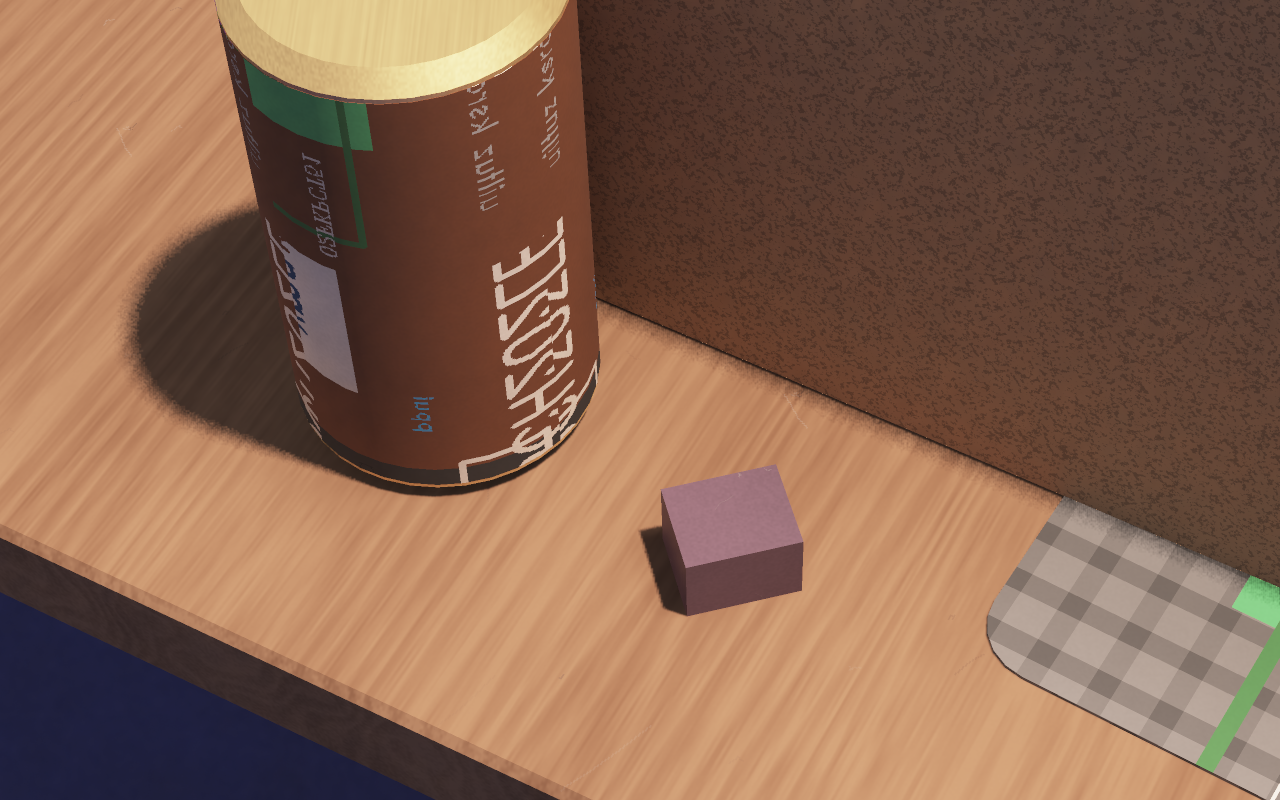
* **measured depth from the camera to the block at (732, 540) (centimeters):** 51.7
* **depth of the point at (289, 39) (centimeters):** 45.9
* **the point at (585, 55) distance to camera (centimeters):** 52.1
